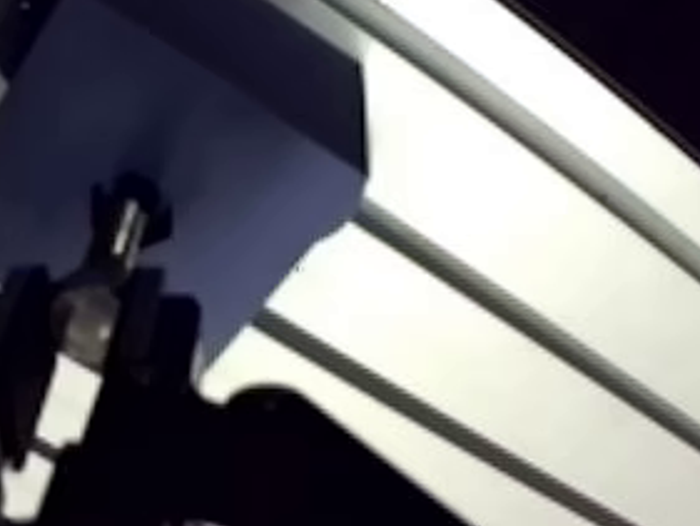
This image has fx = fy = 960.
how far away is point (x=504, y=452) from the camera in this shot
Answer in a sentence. Looking through the camera, point (x=504, y=452) is about 0.347 m away.
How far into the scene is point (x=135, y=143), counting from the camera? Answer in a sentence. The range from the camera to point (x=135, y=143) is 0.196 m.
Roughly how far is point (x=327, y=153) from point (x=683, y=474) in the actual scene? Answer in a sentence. Point (x=683, y=474) lies at a distance from point (x=327, y=153) of about 0.223 m.
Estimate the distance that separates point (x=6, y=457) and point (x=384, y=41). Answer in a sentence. The segment joining point (x=6, y=457) and point (x=384, y=41) has a length of 0.165 m.
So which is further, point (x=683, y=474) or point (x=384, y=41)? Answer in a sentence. Of point (x=683, y=474) and point (x=384, y=41), the more remote from the camera is point (x=683, y=474).
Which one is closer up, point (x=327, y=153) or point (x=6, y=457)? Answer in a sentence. Between point (x=327, y=153) and point (x=6, y=457), the one that comes first in depth is point (x=6, y=457).
